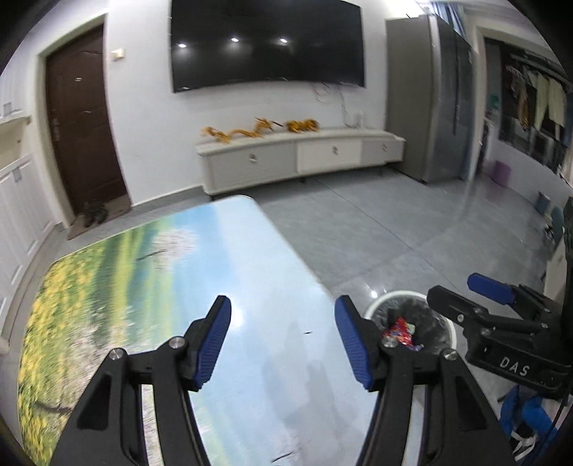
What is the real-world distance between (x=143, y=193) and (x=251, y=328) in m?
1.620

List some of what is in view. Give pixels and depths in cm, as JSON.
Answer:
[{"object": "red wrapper", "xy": [399, 329], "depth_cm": 45.6}, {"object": "long white TV cabinet", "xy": [300, 154], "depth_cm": 145.2}, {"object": "table", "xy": [150, 272], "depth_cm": 30.7}, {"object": "white-rimmed trash bin", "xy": [393, 296], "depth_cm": 48.7}]

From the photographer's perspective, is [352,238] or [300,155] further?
[300,155]

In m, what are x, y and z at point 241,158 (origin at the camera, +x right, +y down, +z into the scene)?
(-0.264, -0.518, 1.294)

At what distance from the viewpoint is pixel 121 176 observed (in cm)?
166.1

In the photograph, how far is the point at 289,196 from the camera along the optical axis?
152.1 centimetres

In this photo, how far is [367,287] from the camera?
853 millimetres

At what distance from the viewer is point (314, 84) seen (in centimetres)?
143.4

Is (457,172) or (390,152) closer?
(390,152)

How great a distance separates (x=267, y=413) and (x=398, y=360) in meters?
0.158

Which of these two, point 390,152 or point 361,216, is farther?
point 390,152

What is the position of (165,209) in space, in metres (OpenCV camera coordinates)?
(-0.892, -0.242, 1.488)

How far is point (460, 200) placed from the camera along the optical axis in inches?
60.04

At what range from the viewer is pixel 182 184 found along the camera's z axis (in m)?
1.499

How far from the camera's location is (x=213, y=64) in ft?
3.373

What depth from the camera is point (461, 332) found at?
605mm

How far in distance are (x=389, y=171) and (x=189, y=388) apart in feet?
7.666

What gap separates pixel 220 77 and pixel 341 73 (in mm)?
982
